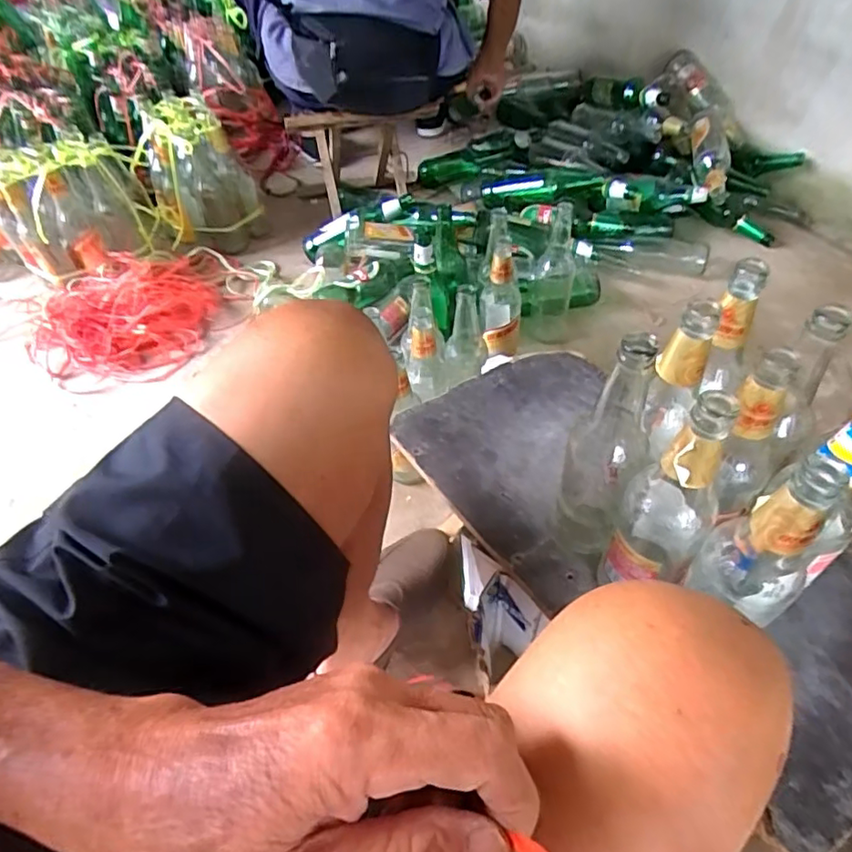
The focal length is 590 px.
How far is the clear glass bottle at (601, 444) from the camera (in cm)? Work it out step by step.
Edge pixels: (646, 333), (572, 552)
Actual size ~ 19.6 cm
Size in the image = sqrt((646 - 572)**2 + (552 - 333)**2) = 231 px
Distance = focal length * actual size / size in the image = 590 * 19.6 / 231 = 50.1 cm
